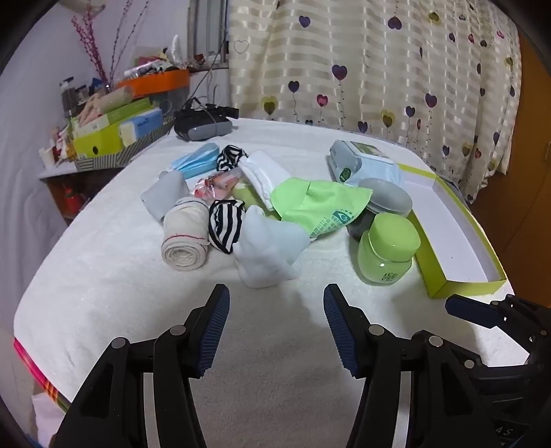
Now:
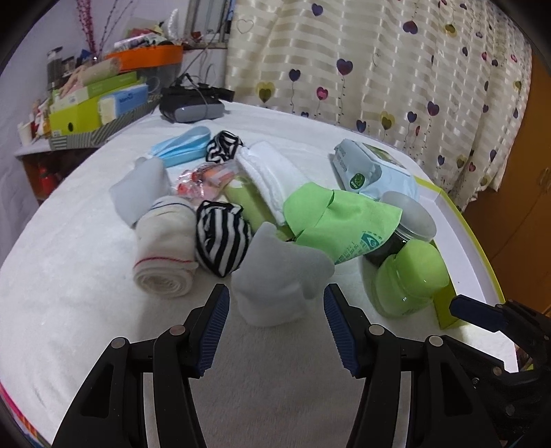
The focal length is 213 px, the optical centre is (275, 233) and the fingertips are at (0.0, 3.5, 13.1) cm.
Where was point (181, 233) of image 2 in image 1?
[198, 221]
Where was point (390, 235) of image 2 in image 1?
[361, 211]
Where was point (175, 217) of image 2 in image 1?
[192, 211]
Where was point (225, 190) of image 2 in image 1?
[232, 191]
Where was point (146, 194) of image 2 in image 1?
[170, 197]
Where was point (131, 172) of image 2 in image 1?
[156, 183]
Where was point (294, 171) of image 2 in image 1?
[281, 170]
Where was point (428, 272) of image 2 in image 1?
[396, 238]
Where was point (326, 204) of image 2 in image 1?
[305, 192]
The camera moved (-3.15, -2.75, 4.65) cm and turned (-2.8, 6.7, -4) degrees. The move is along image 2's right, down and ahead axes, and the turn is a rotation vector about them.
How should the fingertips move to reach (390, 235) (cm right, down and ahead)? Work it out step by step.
Match in image 1: (361, 211)
Lens distortion: too large to triangulate
Estimated depth ≈ 15.6 cm
Right of the camera ≈ 9.5 cm
Down from the camera ≈ 0.2 cm
From the fingertips = (right, down, depth) − fingertips = (9.5, 0.2, 15.6) − (0.0, 3.5, 13.1) = (9.5, -3.3, 2.5) cm
Is that point where the fingertips would close? no
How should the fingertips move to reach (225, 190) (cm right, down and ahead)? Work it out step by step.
Match in image 1: (232, 191)
Lens distortion: small
Corrected for the turn = (232, 191) rotated by (2.8, -6.7, 4) degrees = (208, 175)
Parallax in x = 208 − 225 = -17 px
Pixels from centre = 208 − 275 = -67 px
Depth = (focal length × move right − pixels from centre × move ahead) ÷ parallax = (213 × (-3.15) − (-67) × 4.65) ÷ (-17) = (-670.95 − (-311.55)) ÷ (-17) = -359.4 ÷ (-17) = 21.1 cm
Right of the camera ≈ -5.1 cm
Down from the camera ≈ -4.4 cm
From the fingertips = (right, down, depth) − fingertips = (-5.1, -4.4, 21.1) − (0.0, 3.5, 13.1) = (-5.1, -7.9, 8.0) cm
Is that point where the fingertips would close? no
